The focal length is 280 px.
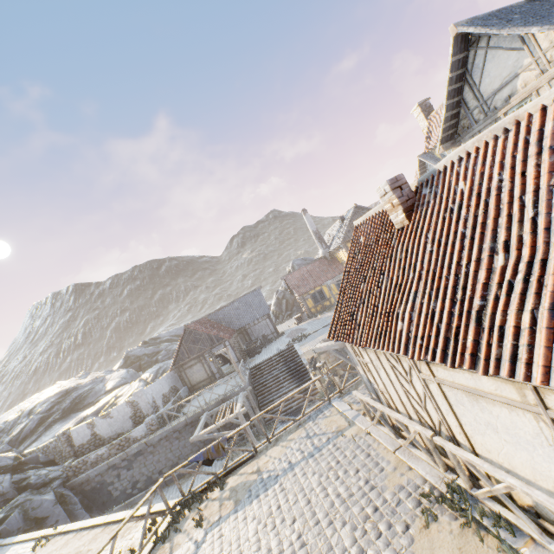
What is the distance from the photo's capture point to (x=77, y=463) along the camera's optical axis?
768 inches

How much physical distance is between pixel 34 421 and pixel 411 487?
34788mm

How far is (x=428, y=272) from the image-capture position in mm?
5590

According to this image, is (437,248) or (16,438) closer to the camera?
(437,248)

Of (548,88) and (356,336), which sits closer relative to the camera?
(356,336)

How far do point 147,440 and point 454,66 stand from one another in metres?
26.1

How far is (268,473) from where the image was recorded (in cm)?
917

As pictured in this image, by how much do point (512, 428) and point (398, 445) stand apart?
13.3ft

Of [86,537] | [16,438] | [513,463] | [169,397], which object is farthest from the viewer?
[16,438]

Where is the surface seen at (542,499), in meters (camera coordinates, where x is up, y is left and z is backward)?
(-2.97, -3.55, -3.71)

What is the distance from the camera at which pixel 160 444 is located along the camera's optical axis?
64.5 ft

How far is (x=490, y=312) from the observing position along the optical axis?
4008mm

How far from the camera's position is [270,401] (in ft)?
69.3

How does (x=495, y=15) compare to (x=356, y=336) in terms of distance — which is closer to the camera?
(x=356, y=336)

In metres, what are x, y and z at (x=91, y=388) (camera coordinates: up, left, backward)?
(-12.90, 21.53, -32.12)

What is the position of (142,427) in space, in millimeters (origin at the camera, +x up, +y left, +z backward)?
(-10768, 9650, -19859)

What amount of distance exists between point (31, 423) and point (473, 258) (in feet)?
123

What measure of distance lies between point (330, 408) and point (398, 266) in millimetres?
7156

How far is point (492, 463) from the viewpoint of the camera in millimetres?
4840

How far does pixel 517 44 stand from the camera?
27.5 ft

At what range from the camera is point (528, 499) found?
4.45 meters

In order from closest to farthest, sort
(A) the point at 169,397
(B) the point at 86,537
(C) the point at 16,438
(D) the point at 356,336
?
1. (D) the point at 356,336
2. (B) the point at 86,537
3. (A) the point at 169,397
4. (C) the point at 16,438

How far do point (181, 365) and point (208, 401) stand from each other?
615 centimetres
